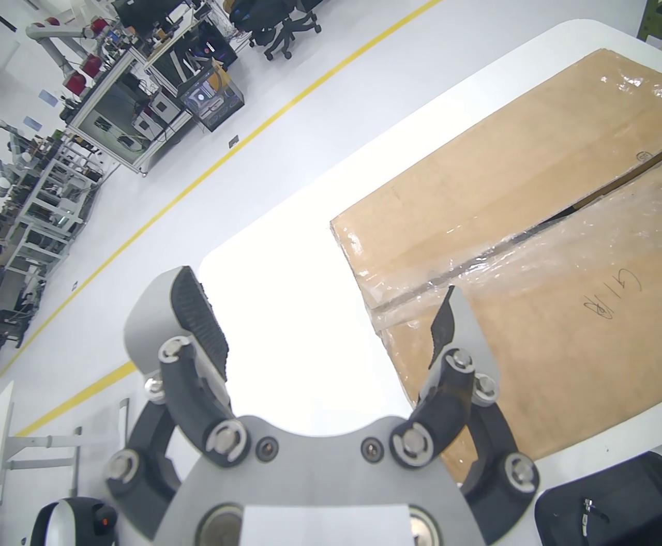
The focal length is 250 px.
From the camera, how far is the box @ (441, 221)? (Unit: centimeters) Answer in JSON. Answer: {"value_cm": 21.4}
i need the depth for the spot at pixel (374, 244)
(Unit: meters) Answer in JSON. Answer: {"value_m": 0.239}
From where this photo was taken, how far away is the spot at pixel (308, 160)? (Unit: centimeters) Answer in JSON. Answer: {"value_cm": 158.7}
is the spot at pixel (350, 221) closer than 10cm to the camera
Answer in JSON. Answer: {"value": false}
